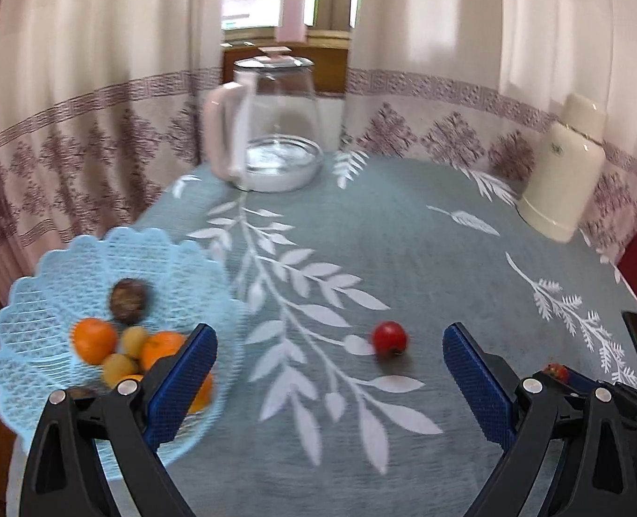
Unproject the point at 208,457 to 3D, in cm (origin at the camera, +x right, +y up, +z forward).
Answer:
(-7.2, -13.0, 14.4)

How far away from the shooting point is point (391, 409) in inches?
7.13

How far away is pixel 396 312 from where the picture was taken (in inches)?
9.88

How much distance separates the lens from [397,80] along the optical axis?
47.9 cm

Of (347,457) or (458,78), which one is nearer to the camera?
(347,457)

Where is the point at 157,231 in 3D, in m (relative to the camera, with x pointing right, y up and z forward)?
(-0.146, 0.023, 0.232)

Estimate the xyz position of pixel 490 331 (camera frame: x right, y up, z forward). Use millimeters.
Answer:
(163, -72, 232)

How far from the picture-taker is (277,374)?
7.92 inches

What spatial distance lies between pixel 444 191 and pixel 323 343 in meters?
0.341

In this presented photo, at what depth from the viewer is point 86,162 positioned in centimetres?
52.9

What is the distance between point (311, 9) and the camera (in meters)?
0.515

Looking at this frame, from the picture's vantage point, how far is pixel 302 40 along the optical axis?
482 mm

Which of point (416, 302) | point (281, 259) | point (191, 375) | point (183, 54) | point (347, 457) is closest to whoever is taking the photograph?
point (191, 375)

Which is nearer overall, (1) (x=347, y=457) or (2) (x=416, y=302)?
(1) (x=347, y=457)

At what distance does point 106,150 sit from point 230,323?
2.031 feet

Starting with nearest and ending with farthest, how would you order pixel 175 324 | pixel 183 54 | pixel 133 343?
pixel 133 343
pixel 175 324
pixel 183 54

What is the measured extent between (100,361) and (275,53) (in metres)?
0.411

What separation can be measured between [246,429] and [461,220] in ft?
1.199

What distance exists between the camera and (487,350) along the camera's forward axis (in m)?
0.217

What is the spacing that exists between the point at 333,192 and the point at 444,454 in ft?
1.159

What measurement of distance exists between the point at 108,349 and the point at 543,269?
47.9 centimetres

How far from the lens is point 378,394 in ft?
0.627

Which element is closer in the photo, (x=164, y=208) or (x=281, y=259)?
(x=281, y=259)
